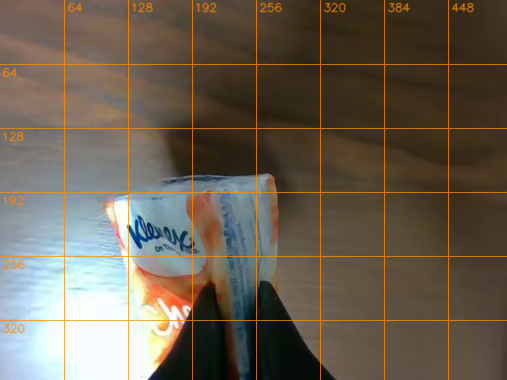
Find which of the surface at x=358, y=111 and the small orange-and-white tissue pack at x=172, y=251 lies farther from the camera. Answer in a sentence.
The surface at x=358, y=111 is the farther one.

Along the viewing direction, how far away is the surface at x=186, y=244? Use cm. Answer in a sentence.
The depth is 9.5 centimeters.

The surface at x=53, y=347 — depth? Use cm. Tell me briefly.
15.6 centimeters from the camera.

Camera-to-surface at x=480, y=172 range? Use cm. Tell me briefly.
18.8 centimeters.

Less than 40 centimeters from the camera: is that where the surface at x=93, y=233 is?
yes

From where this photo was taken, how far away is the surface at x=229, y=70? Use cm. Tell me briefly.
15.3 centimeters from the camera.

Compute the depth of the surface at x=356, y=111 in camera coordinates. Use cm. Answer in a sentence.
The surface at x=356, y=111 sits about 16.9 centimeters away.

